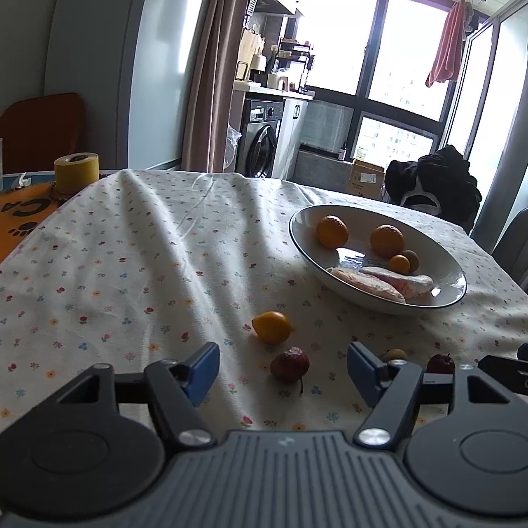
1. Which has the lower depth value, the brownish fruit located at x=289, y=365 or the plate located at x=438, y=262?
the brownish fruit
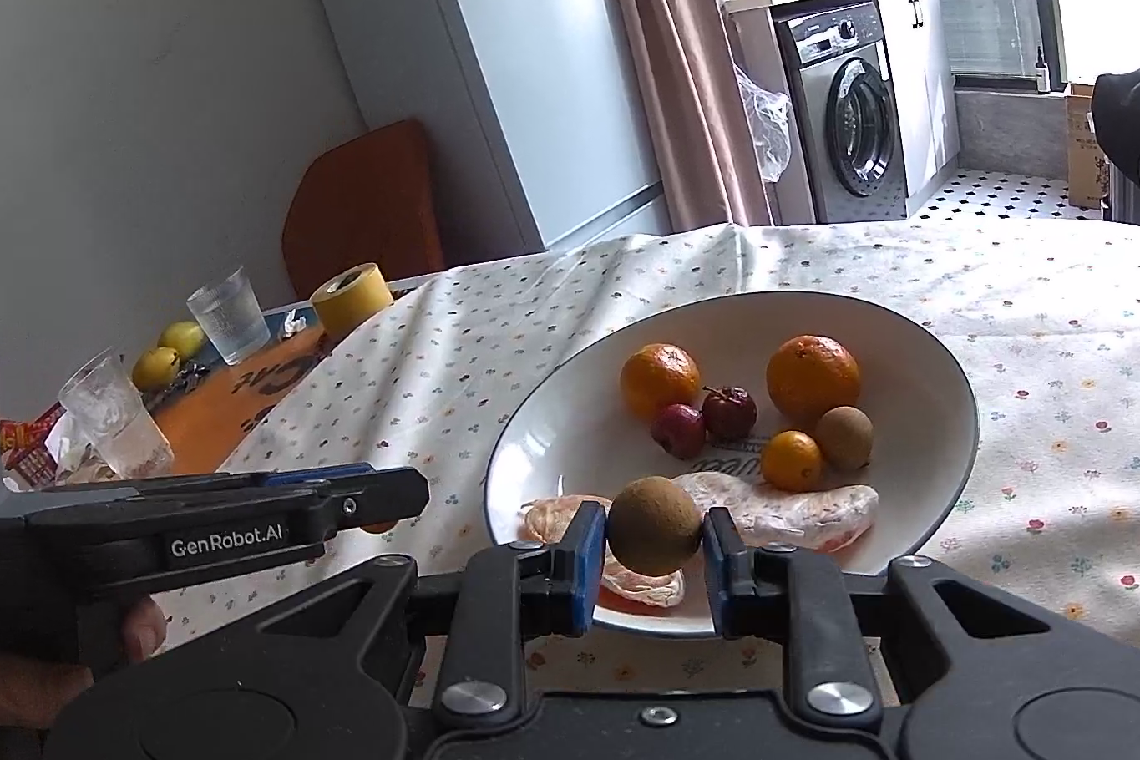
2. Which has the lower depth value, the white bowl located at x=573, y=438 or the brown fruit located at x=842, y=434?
the brown fruit
